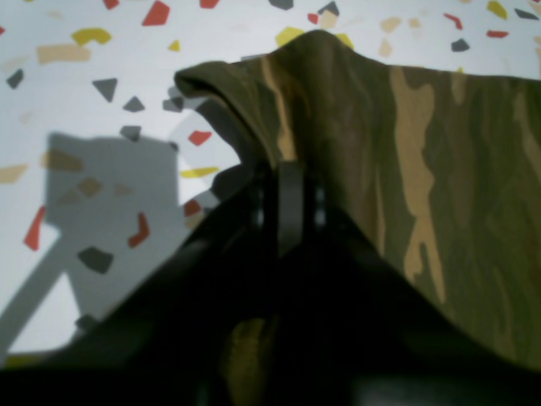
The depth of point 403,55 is 6.1 inches.
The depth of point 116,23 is 5.4 inches.
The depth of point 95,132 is 5.0 inches.
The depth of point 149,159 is 5.0 inches.
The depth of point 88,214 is 4.8 inches.
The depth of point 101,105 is 5.1 inches.
